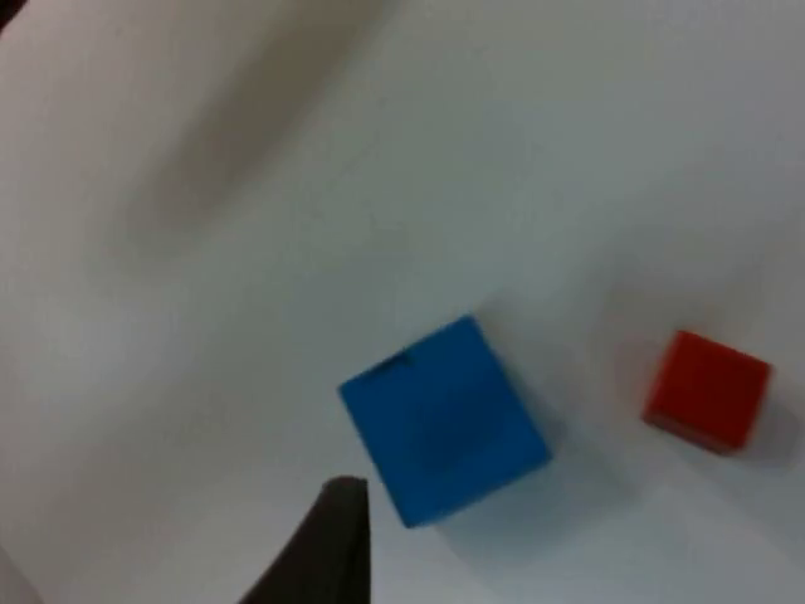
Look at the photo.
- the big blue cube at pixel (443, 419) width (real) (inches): 2.0
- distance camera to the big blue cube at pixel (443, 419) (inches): 9.4
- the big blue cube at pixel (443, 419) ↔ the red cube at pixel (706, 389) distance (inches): 3.2
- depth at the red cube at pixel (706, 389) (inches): 9.3
